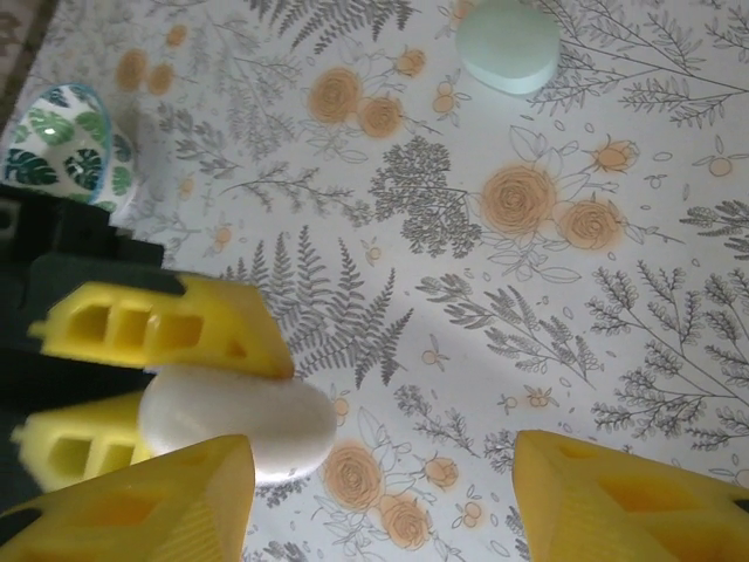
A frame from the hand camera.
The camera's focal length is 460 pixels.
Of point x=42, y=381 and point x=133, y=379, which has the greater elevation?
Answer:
Point x=42, y=381.
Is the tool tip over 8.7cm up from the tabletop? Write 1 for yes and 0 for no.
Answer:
1.
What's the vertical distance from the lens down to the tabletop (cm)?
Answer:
26.6cm.
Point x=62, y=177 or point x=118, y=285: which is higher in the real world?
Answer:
Point x=118, y=285.
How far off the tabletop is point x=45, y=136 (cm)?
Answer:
4.1cm.
